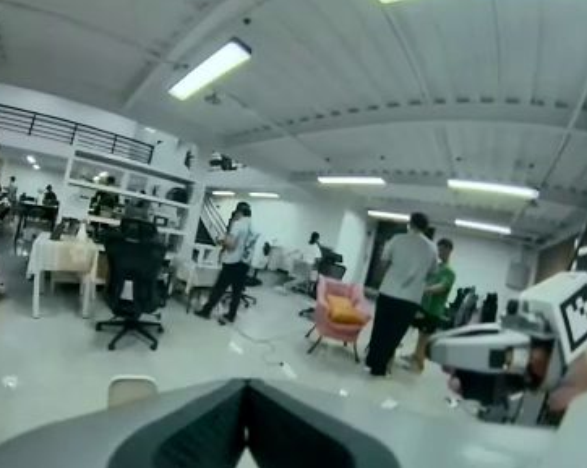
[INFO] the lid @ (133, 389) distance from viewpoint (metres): 0.62
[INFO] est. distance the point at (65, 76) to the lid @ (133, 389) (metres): 4.00
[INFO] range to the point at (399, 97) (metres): 2.45
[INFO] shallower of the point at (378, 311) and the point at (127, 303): point at (127, 303)
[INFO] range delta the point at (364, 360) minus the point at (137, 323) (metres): 0.96
